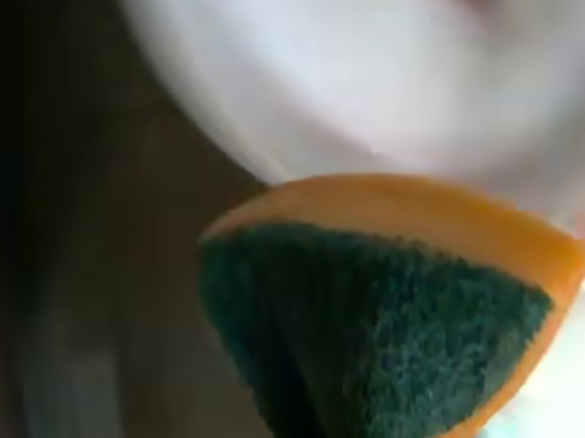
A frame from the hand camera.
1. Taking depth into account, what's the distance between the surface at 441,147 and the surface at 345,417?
About 13.4 cm
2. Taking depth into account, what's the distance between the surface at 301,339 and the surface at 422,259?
About 2.0 cm
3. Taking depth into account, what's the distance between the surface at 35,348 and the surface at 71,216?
About 4.3 cm
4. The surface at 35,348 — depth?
About 19.0 cm
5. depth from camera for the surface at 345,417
About 8.0 cm
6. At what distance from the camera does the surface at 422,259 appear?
About 7.7 cm
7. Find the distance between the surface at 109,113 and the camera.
About 18.3 cm
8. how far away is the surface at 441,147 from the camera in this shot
About 19.6 cm
